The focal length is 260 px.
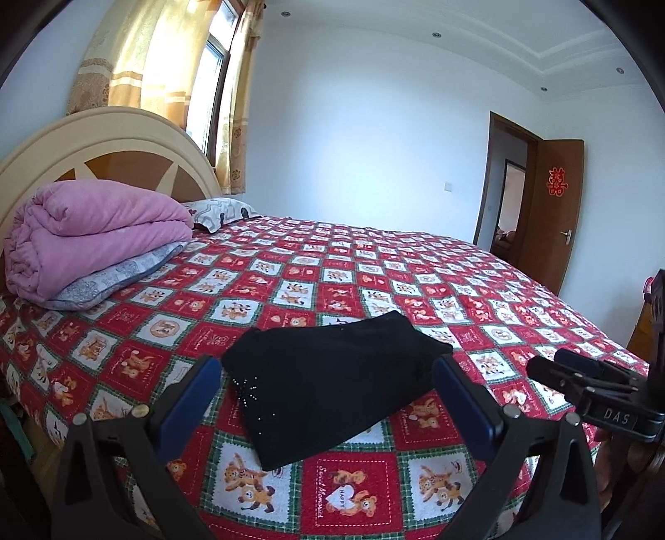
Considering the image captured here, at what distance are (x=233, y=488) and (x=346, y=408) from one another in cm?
14.8

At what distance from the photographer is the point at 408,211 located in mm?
2368

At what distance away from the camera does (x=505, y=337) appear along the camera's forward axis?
44.5 cm

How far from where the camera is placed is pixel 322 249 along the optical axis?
92.3 cm

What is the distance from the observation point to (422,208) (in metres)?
2.354

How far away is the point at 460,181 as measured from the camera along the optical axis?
223.0cm

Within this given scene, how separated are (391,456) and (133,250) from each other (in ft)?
2.061

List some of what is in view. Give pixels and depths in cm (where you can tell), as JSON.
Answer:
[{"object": "black pants", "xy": [333, 382], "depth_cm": 26.5}, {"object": "grey pillow", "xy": [121, 274], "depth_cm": 41.6}, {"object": "headboard", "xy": [104, 137]}, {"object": "folded pink quilt", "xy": [92, 233]}, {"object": "brown door", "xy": [549, 216]}, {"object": "red patterned bedspread", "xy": [374, 270], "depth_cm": 75.7}]

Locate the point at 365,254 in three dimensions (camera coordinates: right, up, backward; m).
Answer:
(0.151, 0.110, -0.933)

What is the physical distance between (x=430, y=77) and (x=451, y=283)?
2492mm

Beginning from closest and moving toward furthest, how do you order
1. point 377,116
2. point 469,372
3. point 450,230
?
point 469,372 → point 377,116 → point 450,230

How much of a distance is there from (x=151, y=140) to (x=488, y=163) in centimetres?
295.3

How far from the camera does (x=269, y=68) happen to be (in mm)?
1819

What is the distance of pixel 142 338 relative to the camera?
31.5 centimetres

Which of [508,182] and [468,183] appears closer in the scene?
[468,183]

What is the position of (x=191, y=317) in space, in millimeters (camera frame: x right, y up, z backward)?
(-231, -59, -395)

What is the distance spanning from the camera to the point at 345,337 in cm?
32.2

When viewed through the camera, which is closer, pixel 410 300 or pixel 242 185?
pixel 410 300
